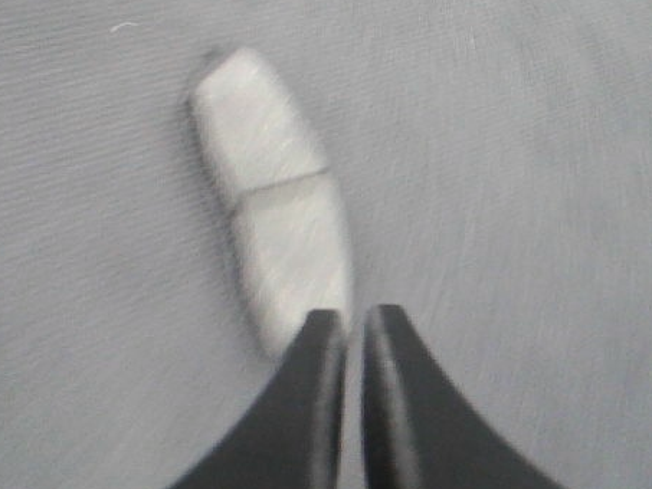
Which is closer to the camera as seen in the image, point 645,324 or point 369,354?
point 369,354

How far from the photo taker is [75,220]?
0.23 m

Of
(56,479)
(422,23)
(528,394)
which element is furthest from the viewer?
(422,23)

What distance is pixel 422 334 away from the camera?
0.27 meters

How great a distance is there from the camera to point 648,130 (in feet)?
1.03

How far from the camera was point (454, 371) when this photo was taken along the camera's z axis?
266 millimetres

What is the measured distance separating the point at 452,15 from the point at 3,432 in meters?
0.22

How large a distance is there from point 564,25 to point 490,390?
168mm

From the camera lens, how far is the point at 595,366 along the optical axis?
279 millimetres

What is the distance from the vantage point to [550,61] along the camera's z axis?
30.5cm

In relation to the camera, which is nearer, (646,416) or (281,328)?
(281,328)

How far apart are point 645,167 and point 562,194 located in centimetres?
4.9

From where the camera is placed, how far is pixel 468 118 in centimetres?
28.5

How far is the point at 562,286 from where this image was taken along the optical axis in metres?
0.28

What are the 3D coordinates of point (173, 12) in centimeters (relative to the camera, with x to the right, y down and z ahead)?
(-5.5, -8.4, 25.3)

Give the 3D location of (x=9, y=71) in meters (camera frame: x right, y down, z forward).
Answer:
(-0.101, -0.056, 0.230)

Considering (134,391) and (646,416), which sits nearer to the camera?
(134,391)

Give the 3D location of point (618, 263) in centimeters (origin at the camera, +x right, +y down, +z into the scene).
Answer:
(12.1, 0.8, 29.3)

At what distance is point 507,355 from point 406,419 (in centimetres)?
19.3

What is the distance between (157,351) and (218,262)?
3.3 centimetres

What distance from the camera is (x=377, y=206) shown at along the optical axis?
26.3 cm

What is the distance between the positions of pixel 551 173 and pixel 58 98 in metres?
0.19

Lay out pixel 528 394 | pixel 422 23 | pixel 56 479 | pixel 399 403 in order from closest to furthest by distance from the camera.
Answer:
pixel 399 403 → pixel 56 479 → pixel 528 394 → pixel 422 23
